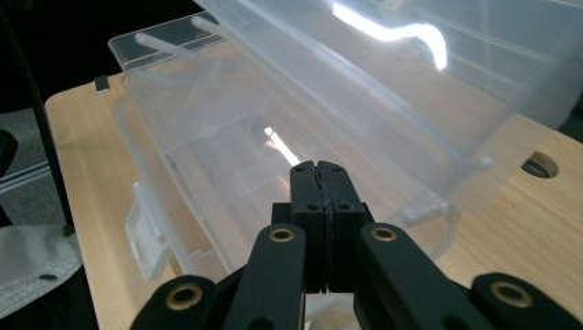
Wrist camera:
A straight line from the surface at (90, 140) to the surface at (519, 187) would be 0.577 metres long.
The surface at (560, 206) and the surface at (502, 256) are 0.111 metres apart.
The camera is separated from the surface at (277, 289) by 0.054 metres.
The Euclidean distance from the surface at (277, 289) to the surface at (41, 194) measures 1.316 metres.
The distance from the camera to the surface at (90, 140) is 0.431 metres.
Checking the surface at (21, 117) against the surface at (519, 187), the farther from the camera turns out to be the surface at (21, 117).
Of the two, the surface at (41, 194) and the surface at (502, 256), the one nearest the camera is the surface at (502, 256).
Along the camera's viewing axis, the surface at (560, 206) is 0.343 metres out.
